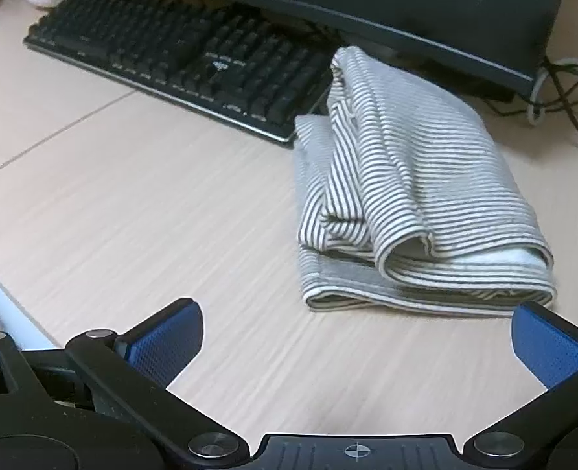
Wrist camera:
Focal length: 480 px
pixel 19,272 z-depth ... 12.0 inches
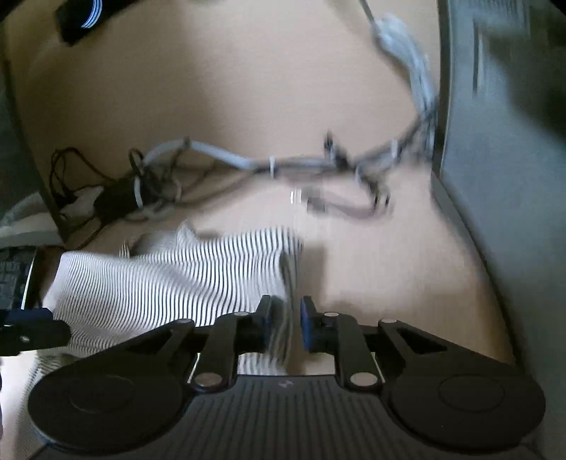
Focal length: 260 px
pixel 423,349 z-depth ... 2.8 inches
